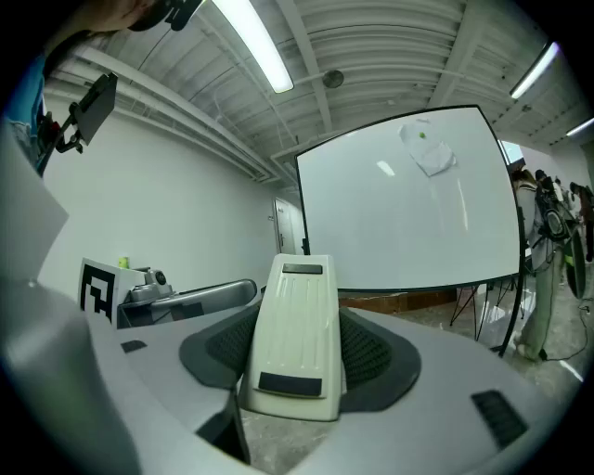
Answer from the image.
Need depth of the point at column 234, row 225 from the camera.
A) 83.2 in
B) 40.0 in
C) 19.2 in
A) 83.2 in
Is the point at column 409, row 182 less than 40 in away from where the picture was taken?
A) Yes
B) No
A) Yes
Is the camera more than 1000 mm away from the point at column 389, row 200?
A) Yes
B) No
B) No
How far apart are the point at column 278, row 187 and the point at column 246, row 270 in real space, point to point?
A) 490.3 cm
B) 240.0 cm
B) 240.0 cm
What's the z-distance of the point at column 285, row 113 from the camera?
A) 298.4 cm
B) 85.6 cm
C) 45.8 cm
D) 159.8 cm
D) 159.8 cm
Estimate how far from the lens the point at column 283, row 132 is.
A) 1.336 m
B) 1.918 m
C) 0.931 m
B) 1.918 m
